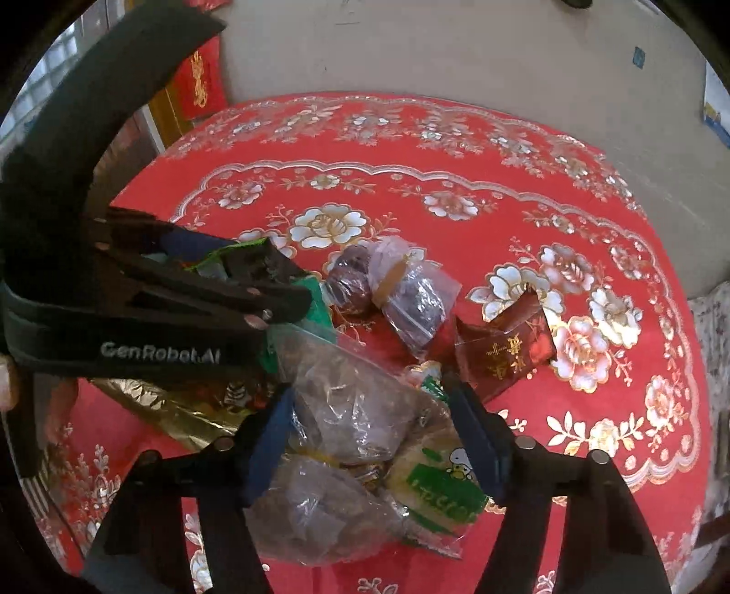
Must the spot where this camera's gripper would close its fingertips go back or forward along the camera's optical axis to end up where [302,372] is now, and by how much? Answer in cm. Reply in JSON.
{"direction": "back", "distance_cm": 2.1}

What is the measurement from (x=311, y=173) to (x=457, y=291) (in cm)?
20.0

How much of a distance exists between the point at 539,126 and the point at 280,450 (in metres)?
0.605

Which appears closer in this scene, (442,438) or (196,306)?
(196,306)

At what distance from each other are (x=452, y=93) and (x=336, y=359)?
1.789ft

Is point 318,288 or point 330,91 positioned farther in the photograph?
point 330,91

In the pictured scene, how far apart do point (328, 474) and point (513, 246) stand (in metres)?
0.205

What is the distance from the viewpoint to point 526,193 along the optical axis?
24.3cm

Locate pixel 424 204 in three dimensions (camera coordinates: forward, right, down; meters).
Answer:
(0.226, 0.045, -0.095)

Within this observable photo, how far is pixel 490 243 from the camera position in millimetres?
203

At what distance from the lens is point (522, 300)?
146 mm

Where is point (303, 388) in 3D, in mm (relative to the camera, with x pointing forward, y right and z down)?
(104, -27, 29)

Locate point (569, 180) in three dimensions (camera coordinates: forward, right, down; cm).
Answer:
(26.9, 25.8, -17.6)

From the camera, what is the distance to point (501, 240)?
205mm

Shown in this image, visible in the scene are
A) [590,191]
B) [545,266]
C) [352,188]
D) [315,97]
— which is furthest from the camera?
[315,97]

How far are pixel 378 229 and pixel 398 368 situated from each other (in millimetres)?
111

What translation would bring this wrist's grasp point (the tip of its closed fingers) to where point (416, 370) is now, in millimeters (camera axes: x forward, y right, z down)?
(24, 24, -6)

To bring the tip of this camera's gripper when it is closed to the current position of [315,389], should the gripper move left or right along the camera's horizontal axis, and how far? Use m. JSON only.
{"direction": "left", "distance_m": 0.023}

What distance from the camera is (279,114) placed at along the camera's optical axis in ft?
1.207

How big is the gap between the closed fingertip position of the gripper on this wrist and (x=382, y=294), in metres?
0.049

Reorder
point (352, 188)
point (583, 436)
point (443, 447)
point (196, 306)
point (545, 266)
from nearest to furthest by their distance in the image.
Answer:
point (196, 306) < point (443, 447) < point (583, 436) < point (545, 266) < point (352, 188)

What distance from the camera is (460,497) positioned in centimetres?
9.1

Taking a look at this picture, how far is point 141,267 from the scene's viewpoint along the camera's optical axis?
61 mm

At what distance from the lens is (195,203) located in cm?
24.1

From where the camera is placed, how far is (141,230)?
0.102 meters

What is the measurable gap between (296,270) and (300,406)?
9.7cm

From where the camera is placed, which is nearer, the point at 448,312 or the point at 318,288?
the point at 448,312
